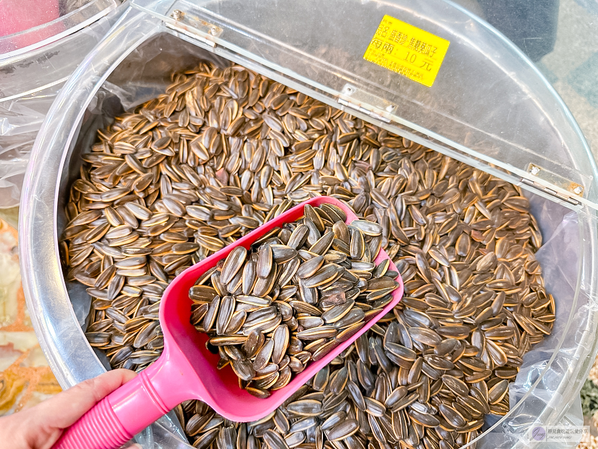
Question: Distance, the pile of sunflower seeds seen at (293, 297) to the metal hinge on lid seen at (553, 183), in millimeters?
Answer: 183

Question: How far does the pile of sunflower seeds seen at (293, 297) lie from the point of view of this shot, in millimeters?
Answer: 295

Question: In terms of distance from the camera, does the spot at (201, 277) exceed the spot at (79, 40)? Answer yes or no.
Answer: no

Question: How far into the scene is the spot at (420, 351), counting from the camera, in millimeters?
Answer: 321

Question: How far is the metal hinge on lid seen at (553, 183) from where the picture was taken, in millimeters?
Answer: 330

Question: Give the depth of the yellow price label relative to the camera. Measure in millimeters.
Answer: 349

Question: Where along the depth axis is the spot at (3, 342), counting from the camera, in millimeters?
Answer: 365

